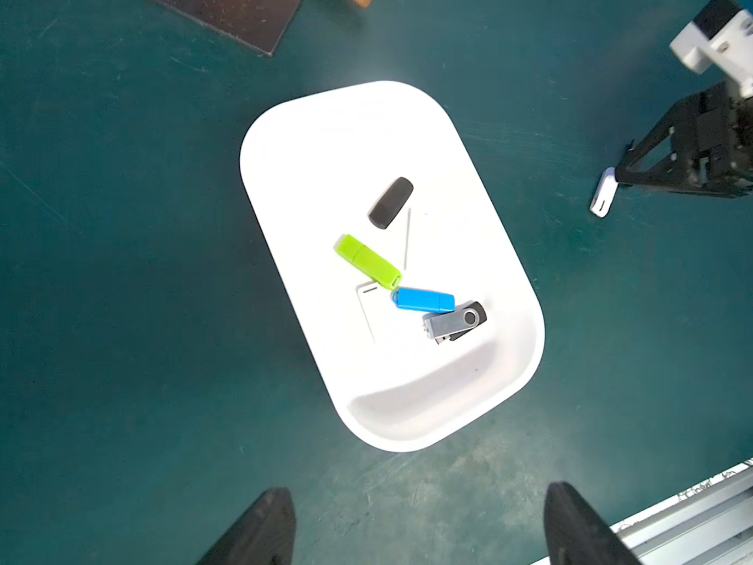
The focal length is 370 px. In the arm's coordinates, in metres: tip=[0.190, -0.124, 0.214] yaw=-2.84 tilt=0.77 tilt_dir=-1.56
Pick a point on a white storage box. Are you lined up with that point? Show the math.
White storage box: at (346, 141)
Spot straight below the gripper: (363, 417)
Error right in the picture ≈ -0.018 m
Error up in the picture ≈ 0.206 m
Picture right, in the arm's axes = (cos(yaw), sin(yaw)) = (cos(-2.84), sin(-2.84)) = (-0.955, -0.297)
Picture up, in the arm's axes = (-sin(yaw), cos(yaw)) = (0.297, -0.955)
Move = error right × picture right + error up × picture up = -0.018 × (-0.955, -0.297) + 0.206 × (0.297, -0.955) = (0.078, -0.191) m
New position = tip + move = (0.190, -0.124) + (0.078, -0.191) = (0.268, -0.315) m
Distance to move = √(0.078² + (-0.191)²) = 0.206 m
Lined up (within 0.02 m)? 0.206 ≥ 0.02, so no
